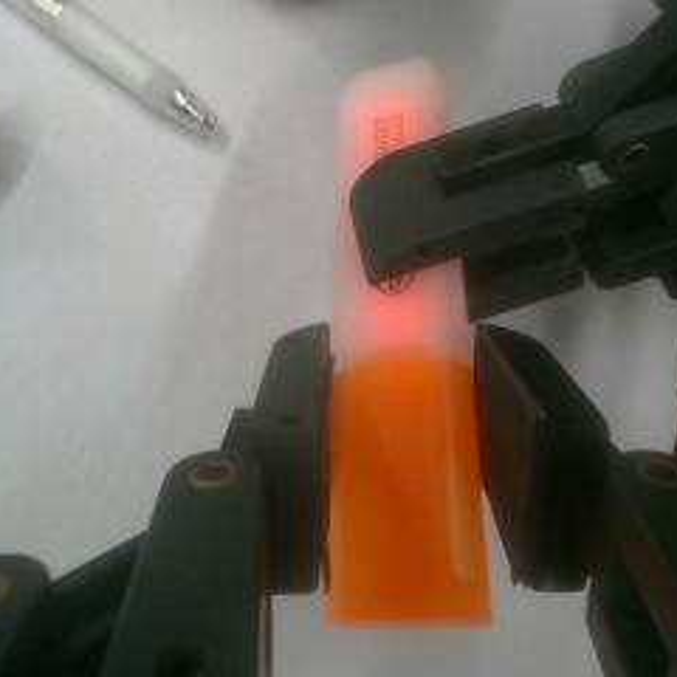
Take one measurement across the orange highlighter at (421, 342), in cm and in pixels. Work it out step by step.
Actual size ≈ 2.0 cm
Endpoints: (334, 342), (469, 342)
Size in pixels = 469 − 334 = 135 px
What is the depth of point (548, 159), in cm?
9.0
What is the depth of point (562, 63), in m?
0.213
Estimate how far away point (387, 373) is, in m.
0.088
